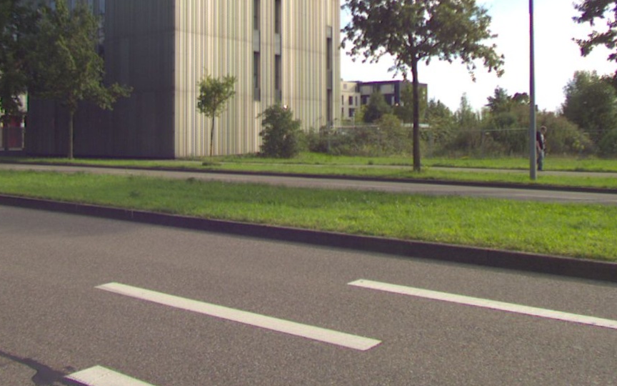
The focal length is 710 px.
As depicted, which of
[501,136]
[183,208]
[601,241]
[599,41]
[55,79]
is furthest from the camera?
[501,136]

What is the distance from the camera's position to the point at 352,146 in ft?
167

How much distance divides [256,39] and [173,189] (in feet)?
116

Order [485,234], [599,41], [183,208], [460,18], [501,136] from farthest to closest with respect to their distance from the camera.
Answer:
[501,136] > [460,18] > [599,41] > [183,208] > [485,234]

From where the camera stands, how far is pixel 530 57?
22.6 meters

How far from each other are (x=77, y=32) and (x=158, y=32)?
6.68 m

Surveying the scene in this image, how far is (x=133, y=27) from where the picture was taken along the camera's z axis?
4419cm

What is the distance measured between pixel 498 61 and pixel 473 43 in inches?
40.5

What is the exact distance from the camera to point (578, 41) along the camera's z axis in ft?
74.7

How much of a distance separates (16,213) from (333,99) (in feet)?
147

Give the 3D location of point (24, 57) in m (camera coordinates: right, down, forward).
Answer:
(-18.07, -8.32, 43.54)

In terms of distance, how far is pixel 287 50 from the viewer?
50798 mm

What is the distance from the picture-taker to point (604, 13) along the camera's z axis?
2167 centimetres

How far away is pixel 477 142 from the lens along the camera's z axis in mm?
51120

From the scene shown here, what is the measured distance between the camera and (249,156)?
43.5 metres

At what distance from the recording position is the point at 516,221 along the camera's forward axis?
942cm

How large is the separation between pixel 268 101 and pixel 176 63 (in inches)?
354

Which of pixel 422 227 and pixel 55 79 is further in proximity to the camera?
pixel 55 79

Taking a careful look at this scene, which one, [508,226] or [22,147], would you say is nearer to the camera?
[508,226]

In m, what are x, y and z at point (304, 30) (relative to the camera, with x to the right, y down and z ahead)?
(-0.29, -11.77, 52.45)

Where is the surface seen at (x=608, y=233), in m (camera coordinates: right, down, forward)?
(3.25, 0.41, 8.16)

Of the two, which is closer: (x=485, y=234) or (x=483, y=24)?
(x=485, y=234)

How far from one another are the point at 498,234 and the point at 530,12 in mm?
16460
